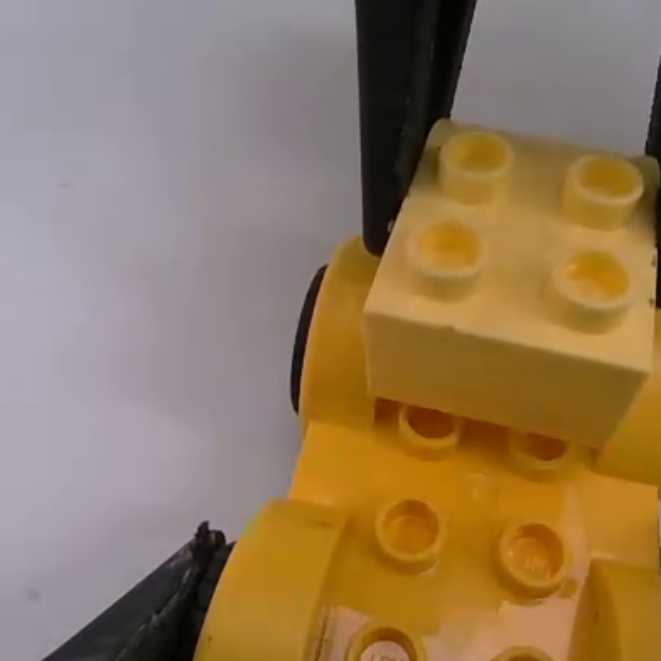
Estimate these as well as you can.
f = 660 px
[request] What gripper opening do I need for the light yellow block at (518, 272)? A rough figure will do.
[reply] 3 cm
